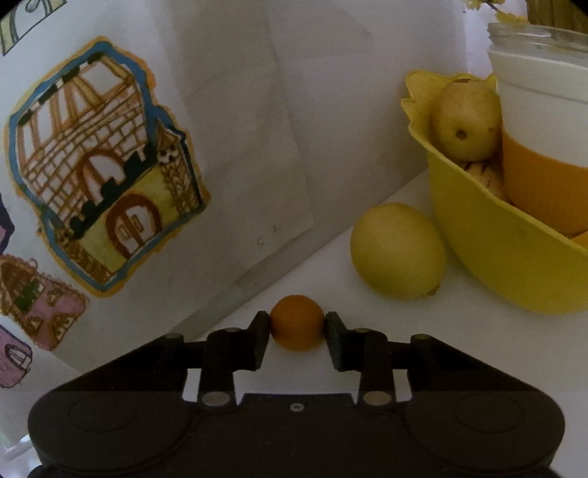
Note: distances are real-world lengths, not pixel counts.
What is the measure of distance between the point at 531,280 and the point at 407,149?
0.483 ft

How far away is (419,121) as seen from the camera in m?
0.141

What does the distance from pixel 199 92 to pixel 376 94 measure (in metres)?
0.116

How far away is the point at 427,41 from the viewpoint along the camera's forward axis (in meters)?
0.145

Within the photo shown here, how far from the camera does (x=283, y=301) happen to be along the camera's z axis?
145 millimetres

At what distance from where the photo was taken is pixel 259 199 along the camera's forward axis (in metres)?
0.150

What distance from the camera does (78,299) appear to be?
0.107 meters

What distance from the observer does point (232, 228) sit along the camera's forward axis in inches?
5.90

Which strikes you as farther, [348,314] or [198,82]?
[348,314]

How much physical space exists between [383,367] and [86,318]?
5.82 inches

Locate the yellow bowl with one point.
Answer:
(496, 250)

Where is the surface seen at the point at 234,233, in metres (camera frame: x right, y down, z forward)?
(-0.036, -0.011, 0.152)

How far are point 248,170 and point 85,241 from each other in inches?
3.56

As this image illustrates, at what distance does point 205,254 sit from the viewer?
0.481 feet

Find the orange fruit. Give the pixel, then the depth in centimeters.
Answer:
(297, 322), 13.6 centimeters

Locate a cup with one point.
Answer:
(544,147)

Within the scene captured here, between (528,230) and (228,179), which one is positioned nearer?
(528,230)

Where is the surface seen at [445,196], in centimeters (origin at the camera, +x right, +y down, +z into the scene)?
(8.3, -3.3, 13.6)

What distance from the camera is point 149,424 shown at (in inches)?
1.66

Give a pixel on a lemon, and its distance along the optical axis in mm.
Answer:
(397,250), 144 mm

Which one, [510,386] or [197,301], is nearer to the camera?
[510,386]
